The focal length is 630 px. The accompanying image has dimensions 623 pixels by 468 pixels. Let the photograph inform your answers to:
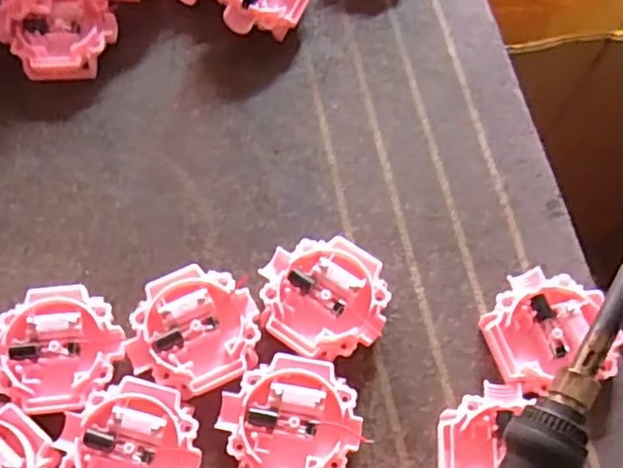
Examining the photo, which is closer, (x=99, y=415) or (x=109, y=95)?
(x=99, y=415)

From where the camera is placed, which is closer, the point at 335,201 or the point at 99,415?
the point at 99,415

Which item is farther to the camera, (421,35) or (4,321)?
(421,35)

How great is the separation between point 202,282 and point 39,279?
0.077m

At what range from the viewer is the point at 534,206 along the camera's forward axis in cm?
30.3

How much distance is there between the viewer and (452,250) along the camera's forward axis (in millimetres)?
291

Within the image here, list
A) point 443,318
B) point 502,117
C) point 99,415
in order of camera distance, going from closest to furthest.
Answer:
point 99,415 < point 443,318 < point 502,117

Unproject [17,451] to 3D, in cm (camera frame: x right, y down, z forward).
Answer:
(-11.3, 8.4, 23.2)

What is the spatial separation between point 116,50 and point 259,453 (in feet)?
0.725

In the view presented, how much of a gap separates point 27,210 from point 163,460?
13.8 cm

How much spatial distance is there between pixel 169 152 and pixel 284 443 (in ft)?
0.501

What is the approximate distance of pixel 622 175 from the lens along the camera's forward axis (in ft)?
2.783

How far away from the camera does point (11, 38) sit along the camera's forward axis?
327 millimetres

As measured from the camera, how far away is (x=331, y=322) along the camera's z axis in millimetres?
265

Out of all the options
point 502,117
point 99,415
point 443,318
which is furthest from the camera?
point 502,117

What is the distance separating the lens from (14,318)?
25.6cm

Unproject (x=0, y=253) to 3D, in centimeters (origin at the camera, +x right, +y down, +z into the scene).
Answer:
(-14.2, 1.0, 28.6)

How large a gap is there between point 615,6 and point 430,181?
572mm

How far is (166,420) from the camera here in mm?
239

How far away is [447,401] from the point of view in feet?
0.851

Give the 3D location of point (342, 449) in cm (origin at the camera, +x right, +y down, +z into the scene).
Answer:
(1.2, 8.4, 23.7)

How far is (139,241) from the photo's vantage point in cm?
29.0

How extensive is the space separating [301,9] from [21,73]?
147 mm
